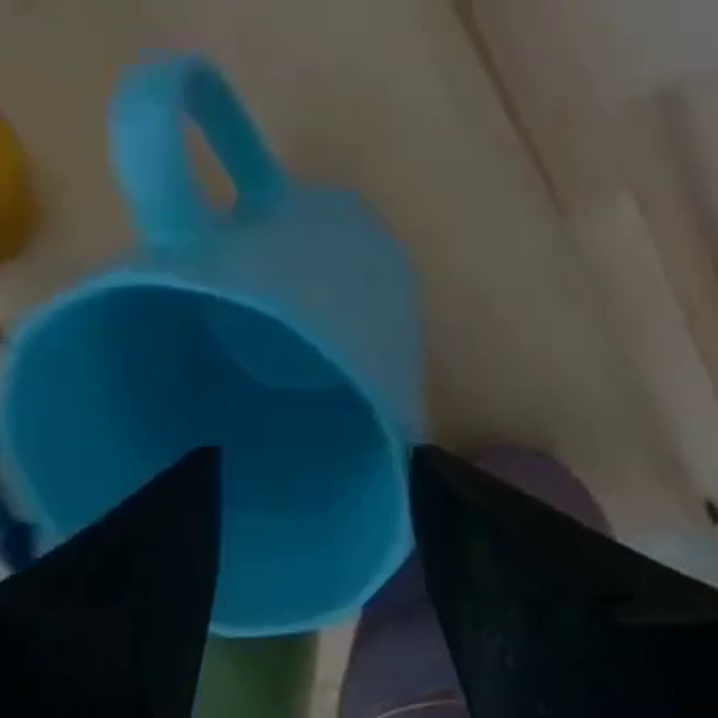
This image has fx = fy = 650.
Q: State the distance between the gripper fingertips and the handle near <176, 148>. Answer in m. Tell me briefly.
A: The distance separating the handle near <176, 148> from the fingertips is 0.062 metres.
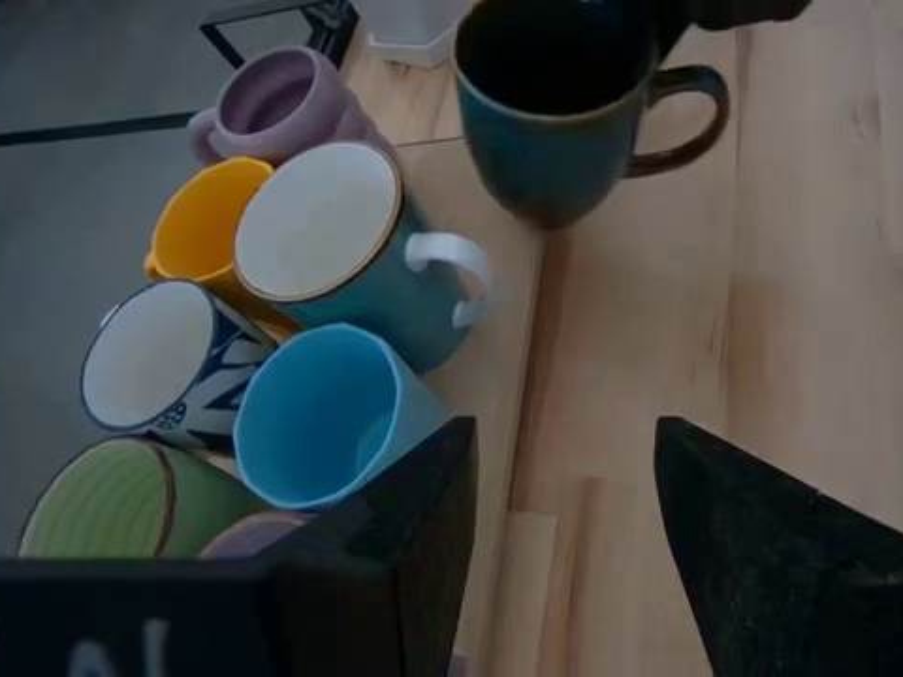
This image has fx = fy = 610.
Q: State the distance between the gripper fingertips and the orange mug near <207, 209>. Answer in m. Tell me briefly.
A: The distance separating the orange mug near <207, 209> from the fingertips is 0.355 metres.
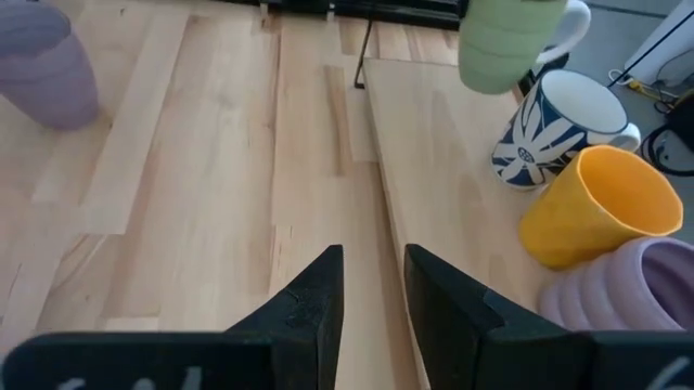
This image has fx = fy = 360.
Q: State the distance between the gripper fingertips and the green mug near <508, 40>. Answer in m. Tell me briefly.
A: The distance separating the green mug near <508, 40> from the fingertips is 0.288 metres.
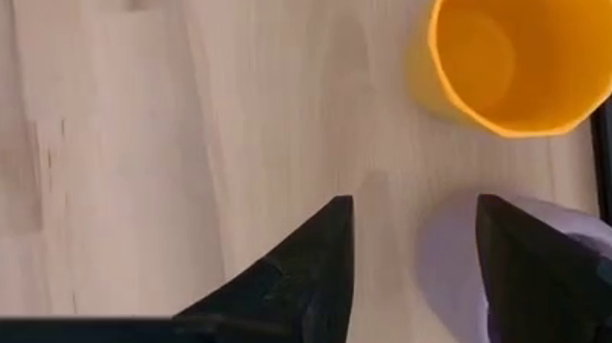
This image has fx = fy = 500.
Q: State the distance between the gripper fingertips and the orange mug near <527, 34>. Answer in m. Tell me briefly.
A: The distance separating the orange mug near <527, 34> from the fingertips is 0.201 metres.
